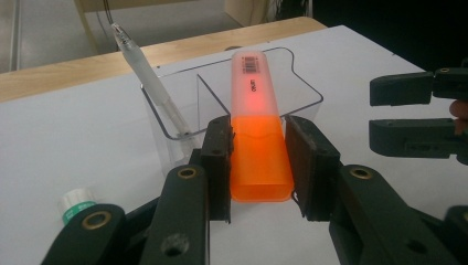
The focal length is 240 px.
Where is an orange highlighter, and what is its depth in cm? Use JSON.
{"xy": [257, 137], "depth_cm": 9.2}
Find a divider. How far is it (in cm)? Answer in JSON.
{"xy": [213, 96], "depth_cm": 16.7}
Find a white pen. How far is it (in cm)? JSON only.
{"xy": [146, 77], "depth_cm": 15.5}
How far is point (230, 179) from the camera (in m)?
0.082
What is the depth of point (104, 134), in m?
0.260
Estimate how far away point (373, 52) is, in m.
0.438
